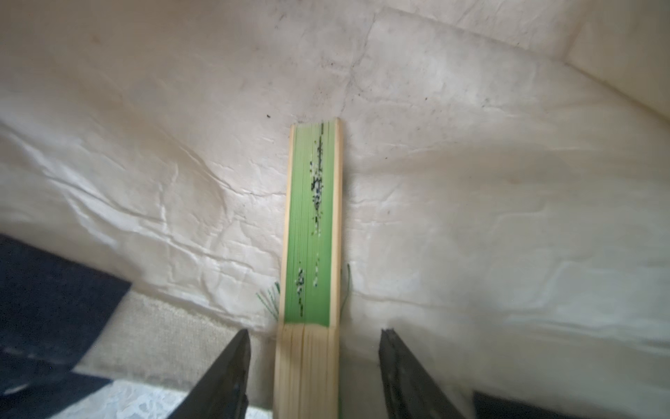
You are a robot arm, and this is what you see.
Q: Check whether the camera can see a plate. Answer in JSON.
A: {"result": false}
Q: Give a pixel on the green folding fan, and its distance along the optical axis in meters. Answer in JSON.
A: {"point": [313, 235], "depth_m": 0.114}
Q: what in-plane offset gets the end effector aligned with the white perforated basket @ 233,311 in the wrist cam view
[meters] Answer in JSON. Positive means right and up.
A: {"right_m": null, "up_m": null}
